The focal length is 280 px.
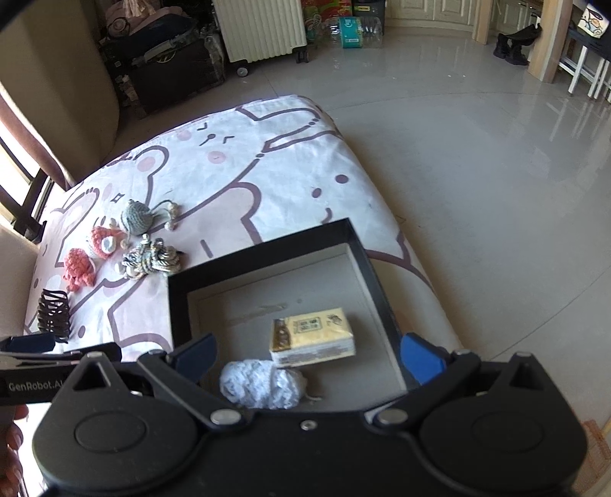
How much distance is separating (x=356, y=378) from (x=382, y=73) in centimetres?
108.2

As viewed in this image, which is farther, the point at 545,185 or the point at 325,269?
the point at 545,185

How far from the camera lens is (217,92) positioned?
3.114ft

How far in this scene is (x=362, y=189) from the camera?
382 mm

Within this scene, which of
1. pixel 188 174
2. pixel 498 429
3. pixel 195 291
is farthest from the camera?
pixel 188 174

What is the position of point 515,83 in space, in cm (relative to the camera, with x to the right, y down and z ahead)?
(97.7, -86.9, 87.6)

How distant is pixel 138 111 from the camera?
35.85 inches

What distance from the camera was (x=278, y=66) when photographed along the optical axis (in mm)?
1007

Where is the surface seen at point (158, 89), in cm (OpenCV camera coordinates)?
(-61.7, -71.0, 86.5)

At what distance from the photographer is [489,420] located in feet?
0.155

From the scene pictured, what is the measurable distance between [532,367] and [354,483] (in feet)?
0.222

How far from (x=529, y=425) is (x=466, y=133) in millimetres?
863

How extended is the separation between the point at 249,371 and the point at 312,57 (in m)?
1.303

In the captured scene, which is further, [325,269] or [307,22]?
[307,22]

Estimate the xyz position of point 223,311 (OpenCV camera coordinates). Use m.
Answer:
(-0.099, 0.052, 0.307)

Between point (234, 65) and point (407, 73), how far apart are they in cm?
71.2

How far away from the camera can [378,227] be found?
0.348 meters

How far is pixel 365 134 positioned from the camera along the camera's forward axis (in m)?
0.693

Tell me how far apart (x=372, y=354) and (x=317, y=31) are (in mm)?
1471

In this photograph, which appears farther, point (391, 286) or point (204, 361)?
point (391, 286)

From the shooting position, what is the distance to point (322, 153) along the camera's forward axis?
1.380 ft

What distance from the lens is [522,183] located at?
568 mm

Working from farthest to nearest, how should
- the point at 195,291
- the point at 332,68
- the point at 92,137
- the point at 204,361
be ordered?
the point at 332,68 > the point at 92,137 > the point at 195,291 > the point at 204,361
